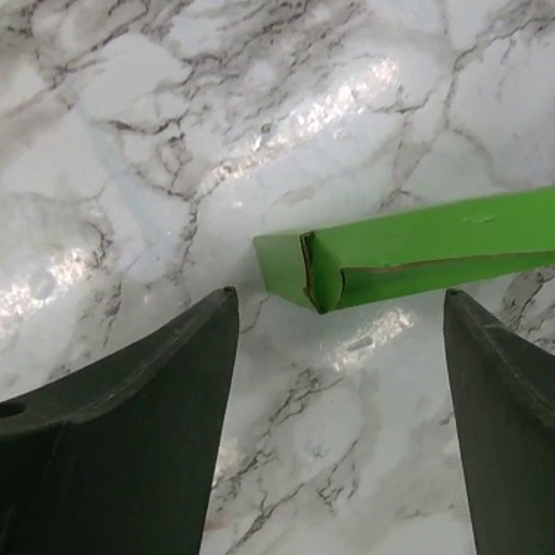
Operator: Would the hand remain short of the green paper box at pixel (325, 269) following a 3cm forward move along its axis?
Robot: No
Operator: What lateral offset separates the green paper box from the gripper's fingertips in cm?
Robot: left by 0.5
